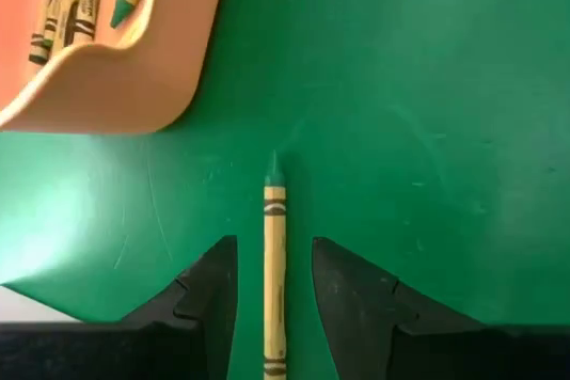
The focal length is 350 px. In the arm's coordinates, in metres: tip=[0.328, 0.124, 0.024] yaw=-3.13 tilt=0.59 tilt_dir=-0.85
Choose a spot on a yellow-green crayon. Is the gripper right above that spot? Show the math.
Yellow-green crayon: pixel (275, 187)
Where the gripper would land: (300, 245)
Error right in the picture ≈ -0.008 m
Error up in the picture ≈ 0.023 m
Picture right, in the arm's axes = (cos(yaw), sin(yaw)) = (cos(-3.13), sin(-3.13)) = (-1.000, -0.012)
Picture up, in the arm's axes = (-sin(yaw), cos(yaw)) = (0.012, -1.000)
Move = error right × picture right + error up × picture up = -0.008 × (-1.000, -0.012) + 0.023 × (0.012, -1.000) = (0.008, -0.023) m
Target = tip + move = (0.328, 0.124) + (0.008, -0.023) = (0.336, 0.101) m
Distance to move = √(0.008² + (-0.023)²) = 0.024 m
Lined up (within 0.02 m)? 0.024 ≥ 0.02, so no
